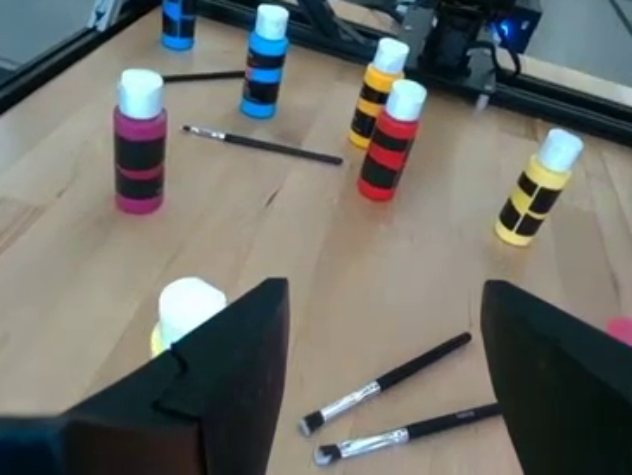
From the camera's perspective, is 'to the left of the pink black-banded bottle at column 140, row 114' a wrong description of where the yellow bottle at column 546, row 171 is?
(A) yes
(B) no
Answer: (A) yes
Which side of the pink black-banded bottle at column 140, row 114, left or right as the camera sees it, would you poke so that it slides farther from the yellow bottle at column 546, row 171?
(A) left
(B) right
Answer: (B) right
